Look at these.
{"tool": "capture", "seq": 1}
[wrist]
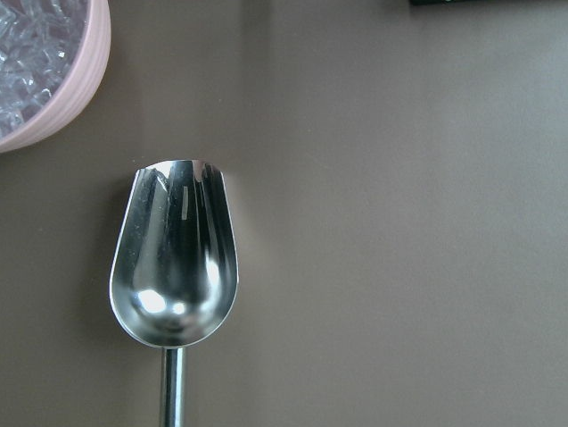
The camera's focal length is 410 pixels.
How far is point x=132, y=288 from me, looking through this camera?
~32.0 cm

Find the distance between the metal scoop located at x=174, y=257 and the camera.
~33.3 cm

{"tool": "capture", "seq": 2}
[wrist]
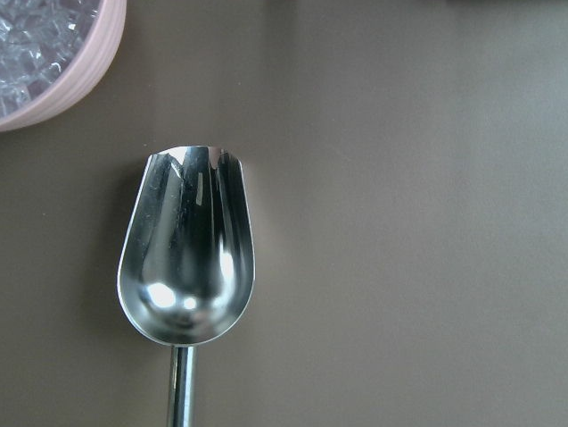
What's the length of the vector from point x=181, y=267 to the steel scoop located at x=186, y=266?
~0.4 cm

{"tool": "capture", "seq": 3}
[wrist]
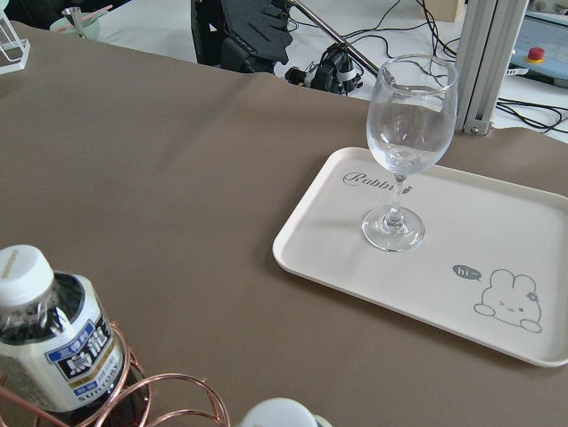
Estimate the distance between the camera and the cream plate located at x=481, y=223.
~47.6 cm

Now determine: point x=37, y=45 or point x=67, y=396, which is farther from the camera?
point x=37, y=45

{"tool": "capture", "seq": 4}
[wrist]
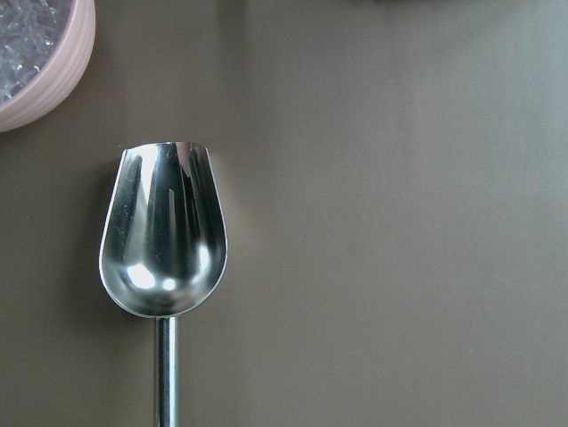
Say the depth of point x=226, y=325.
~35.2 cm

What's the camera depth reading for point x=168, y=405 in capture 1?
~30.7 cm

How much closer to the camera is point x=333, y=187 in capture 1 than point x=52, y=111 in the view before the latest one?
39.0 cm

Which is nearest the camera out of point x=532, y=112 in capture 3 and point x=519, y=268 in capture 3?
point x=519, y=268 in capture 3

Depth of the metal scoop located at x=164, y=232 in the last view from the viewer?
~34.0 cm

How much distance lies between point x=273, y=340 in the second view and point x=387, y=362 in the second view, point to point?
~9.3 cm

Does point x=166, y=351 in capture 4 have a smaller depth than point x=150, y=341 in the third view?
yes

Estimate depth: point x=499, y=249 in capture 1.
~34.1 cm

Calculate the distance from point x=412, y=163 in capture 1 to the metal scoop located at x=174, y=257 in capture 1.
~21.0 cm

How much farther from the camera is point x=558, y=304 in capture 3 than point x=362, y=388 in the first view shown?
5.4 cm

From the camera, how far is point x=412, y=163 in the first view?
~34.3 cm

